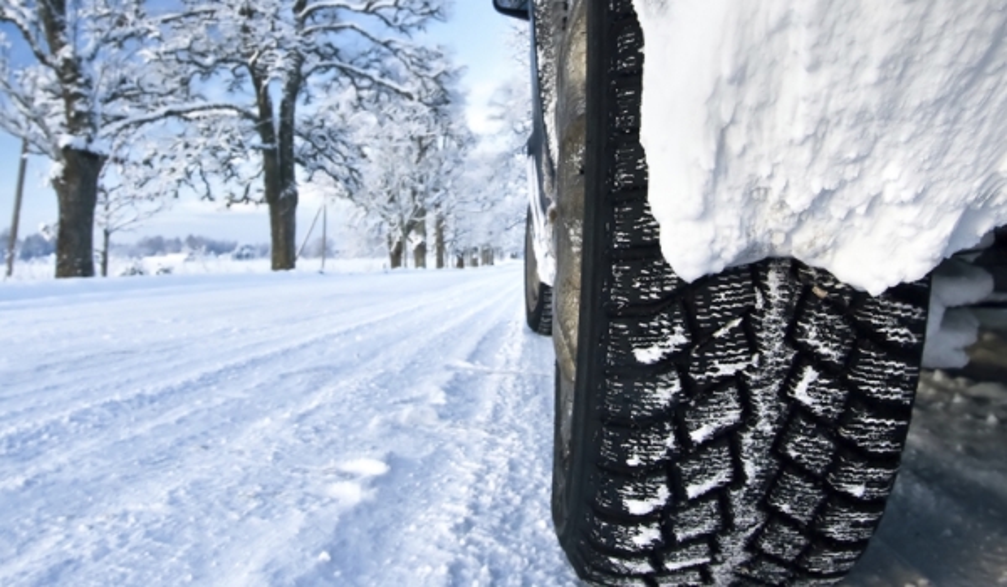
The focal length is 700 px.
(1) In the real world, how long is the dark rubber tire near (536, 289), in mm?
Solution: I'd put the dark rubber tire near (536, 289) at 630 mm.
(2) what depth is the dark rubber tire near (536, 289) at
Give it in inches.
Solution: Maybe 134.5 in.
